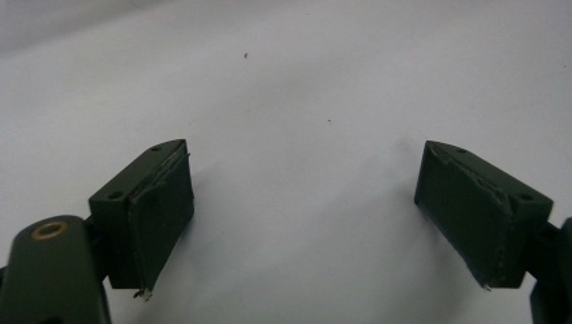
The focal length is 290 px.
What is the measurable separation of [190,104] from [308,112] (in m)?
0.048

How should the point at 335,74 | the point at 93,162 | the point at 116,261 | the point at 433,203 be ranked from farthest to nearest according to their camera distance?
the point at 335,74 > the point at 93,162 > the point at 433,203 > the point at 116,261

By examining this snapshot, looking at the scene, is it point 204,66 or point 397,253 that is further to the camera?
point 204,66

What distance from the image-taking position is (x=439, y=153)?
0.252 ft

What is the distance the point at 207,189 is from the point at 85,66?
0.083 m

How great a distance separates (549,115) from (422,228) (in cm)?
8.0

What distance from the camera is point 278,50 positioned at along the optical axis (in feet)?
0.441

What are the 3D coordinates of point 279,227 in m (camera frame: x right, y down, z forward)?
(-0.002, 0.022, 0.098)

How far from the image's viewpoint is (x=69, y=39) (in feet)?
0.444

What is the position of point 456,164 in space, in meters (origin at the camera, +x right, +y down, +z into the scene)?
(0.041, 0.001, 0.070)

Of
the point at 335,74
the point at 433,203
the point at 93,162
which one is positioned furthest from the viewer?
the point at 335,74

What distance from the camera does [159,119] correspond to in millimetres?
116

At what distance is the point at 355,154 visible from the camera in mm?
111

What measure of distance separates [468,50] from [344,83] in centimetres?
6.5

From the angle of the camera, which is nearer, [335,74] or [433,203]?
[433,203]

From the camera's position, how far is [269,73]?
12.8 cm

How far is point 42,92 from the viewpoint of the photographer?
0.398 feet

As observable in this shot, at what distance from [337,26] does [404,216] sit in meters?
0.096

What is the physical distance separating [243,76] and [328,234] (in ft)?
0.248

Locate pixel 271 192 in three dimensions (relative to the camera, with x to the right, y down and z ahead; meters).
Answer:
(-0.005, 0.011, 0.104)

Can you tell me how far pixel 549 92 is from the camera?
0.128 m

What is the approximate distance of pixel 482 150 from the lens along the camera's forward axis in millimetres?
114
